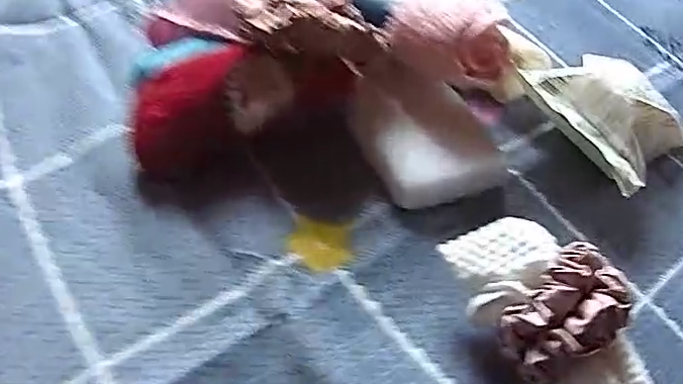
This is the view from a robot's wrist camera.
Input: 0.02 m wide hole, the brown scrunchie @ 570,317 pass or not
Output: No
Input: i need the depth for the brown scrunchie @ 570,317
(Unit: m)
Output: 0.215 m
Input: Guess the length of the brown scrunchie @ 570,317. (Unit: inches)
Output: 2.0 in
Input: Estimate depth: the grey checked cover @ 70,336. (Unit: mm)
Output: 206 mm
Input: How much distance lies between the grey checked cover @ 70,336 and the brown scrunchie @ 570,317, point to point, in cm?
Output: 18.5 cm
